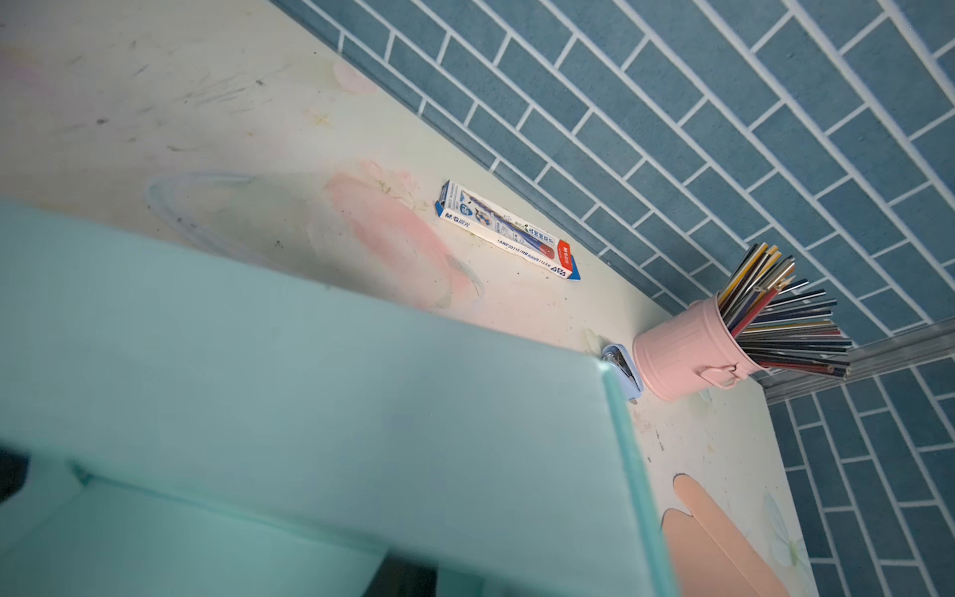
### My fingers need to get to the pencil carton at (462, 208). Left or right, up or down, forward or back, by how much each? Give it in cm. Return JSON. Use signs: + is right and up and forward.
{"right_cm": -2.1, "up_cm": 1.3, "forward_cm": 33.6}

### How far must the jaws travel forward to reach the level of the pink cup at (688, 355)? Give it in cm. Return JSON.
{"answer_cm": 26.4}

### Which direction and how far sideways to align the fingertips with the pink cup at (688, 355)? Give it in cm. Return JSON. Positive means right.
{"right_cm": 23.9}

